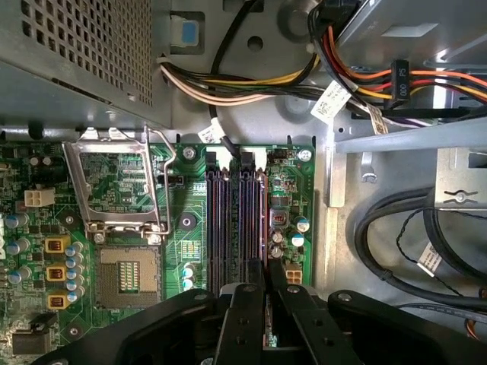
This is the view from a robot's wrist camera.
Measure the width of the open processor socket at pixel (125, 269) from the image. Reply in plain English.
Around 1.6 inches, I'd say.
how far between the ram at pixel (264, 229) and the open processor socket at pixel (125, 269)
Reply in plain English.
approx 3.7 inches
